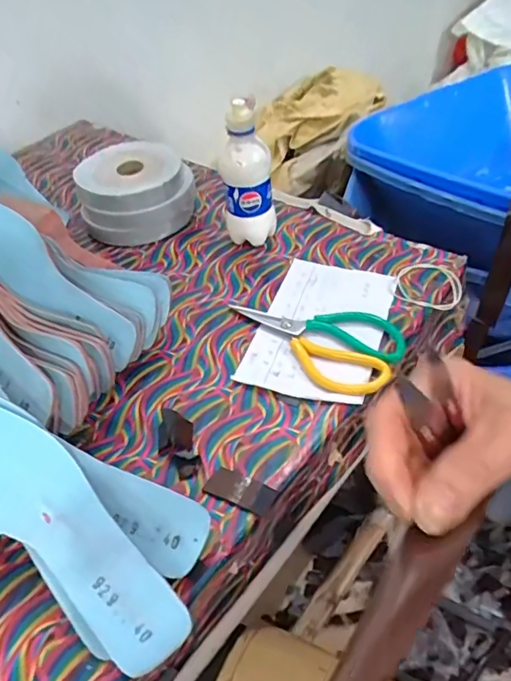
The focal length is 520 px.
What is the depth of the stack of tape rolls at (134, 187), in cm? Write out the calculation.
Edge pixels: (76, 194), (196, 194)
Physical span: about 15.7 cm
Span in the image = 196 - 76 = 120 px
Depth = focal length * physical span / span in the image = 520 * 15.7 / 120 = 68.0 cm
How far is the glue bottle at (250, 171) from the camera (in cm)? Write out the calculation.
Edge pixels: (239, 97), (251, 246)
Physical span: about 17.2 cm
Span in the image = sqrt((251 - 239)^2 + (246 - 97)^2) = 149 px
Depth = focal length * physical span / span in the image = 520 * 17.2 / 149 = 60.0 cm
